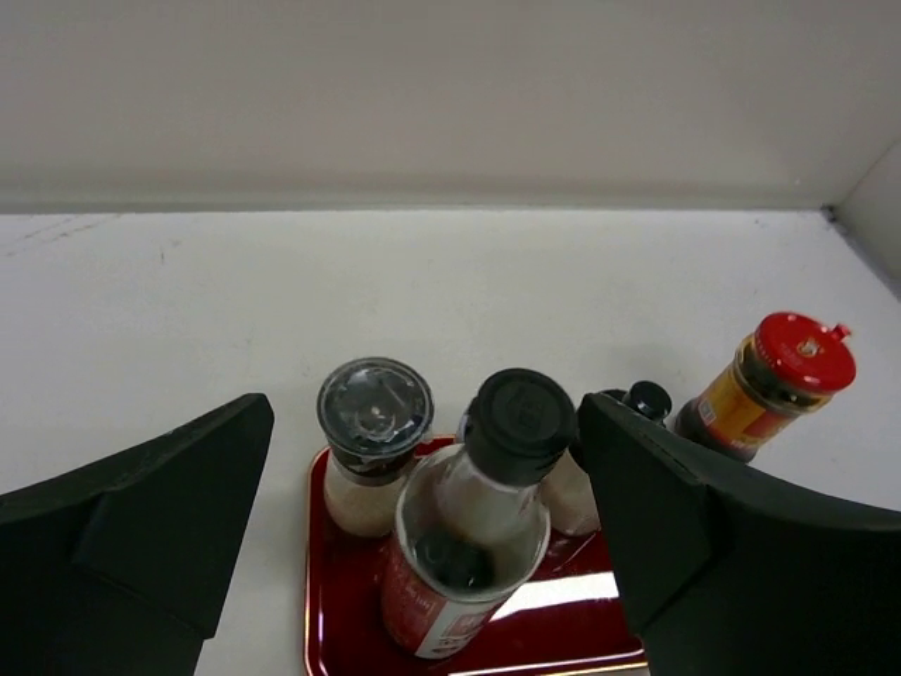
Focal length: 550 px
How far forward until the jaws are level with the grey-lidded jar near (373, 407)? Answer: about 7.8 centimetres
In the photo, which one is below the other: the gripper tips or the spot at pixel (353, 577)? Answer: the spot at pixel (353, 577)
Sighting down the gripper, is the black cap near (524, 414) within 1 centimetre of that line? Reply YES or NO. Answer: NO
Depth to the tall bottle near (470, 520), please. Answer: about 19.6 centimetres
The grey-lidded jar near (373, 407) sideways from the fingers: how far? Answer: 3.0 centimetres left
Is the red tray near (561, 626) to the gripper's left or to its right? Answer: right
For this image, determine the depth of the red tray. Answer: about 36.2 centimetres
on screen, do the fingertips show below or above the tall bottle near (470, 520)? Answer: above
